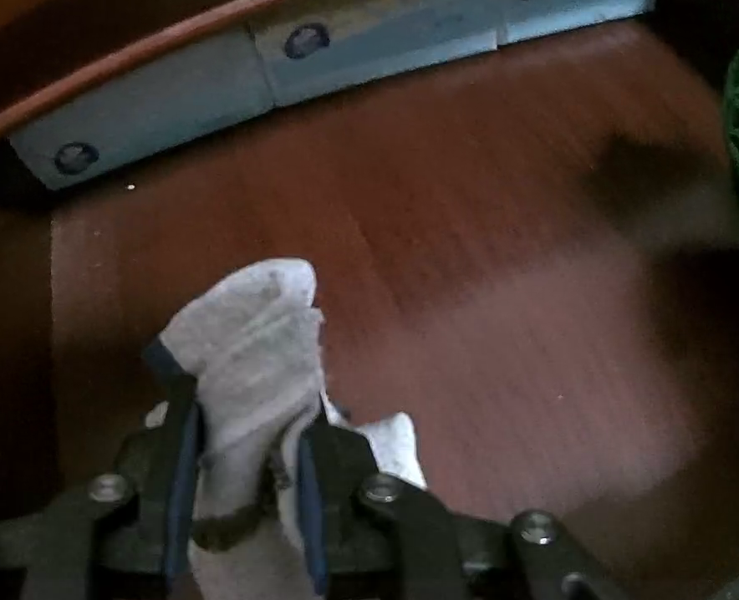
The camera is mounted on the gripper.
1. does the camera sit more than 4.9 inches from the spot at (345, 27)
yes
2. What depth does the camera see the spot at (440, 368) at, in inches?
7.2 inches
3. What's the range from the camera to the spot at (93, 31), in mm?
107 millimeters
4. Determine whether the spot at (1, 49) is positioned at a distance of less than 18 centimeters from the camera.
yes
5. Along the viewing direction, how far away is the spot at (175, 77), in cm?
21.0 centimeters
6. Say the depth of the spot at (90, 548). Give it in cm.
6.0 centimeters
